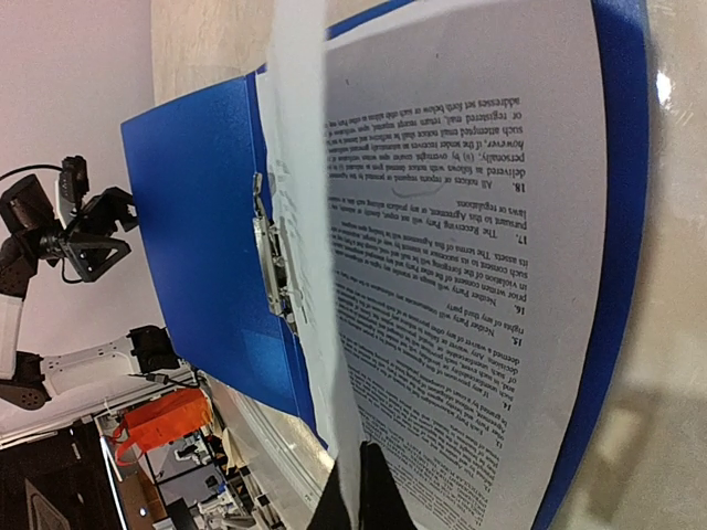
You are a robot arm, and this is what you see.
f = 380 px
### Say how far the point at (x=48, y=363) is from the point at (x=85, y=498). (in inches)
I'd say 207.3 in.

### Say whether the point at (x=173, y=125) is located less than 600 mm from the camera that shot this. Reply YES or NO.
YES

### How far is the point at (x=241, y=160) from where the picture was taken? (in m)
Somewhere near 0.277 m.

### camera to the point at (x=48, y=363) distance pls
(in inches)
It's about 20.1 in away.

